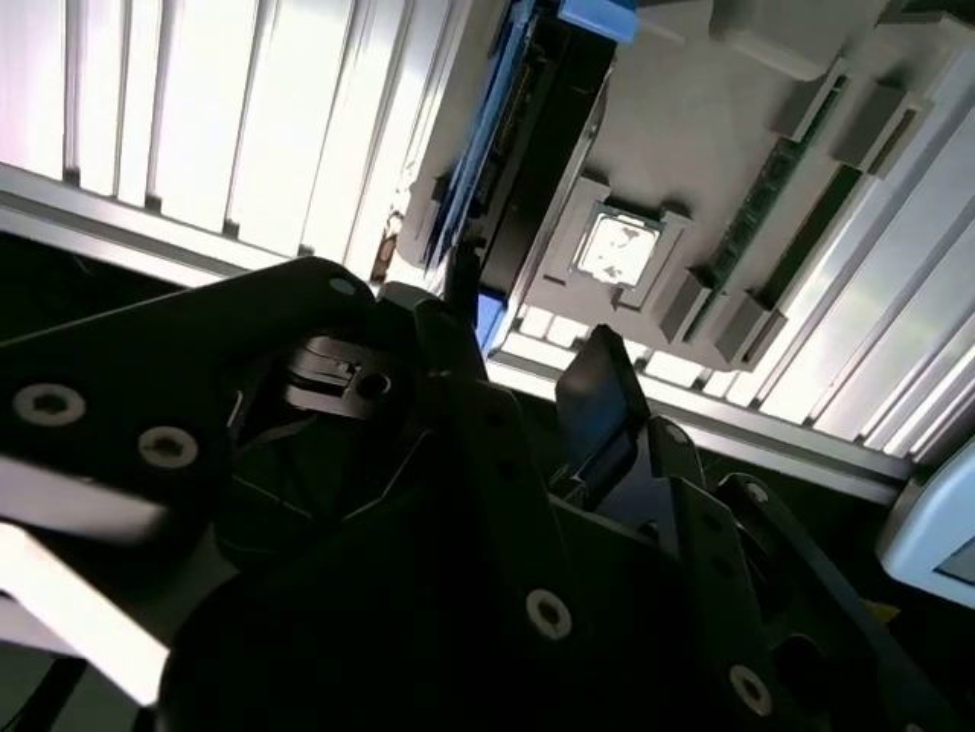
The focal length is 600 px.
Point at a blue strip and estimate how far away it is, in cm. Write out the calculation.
Position in the image: (625, 23)
Opposite edges: (567, 22), (637, 22)
Size in pixels = 637 - 567 = 70 px
Physical size ≈ 1.4 cm
Distance = focal length × physical size / size in pixels = 600 × 1.4 / 70 = 12.0 cm
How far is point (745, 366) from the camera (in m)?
0.322
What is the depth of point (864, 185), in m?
0.283
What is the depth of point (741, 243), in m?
0.290
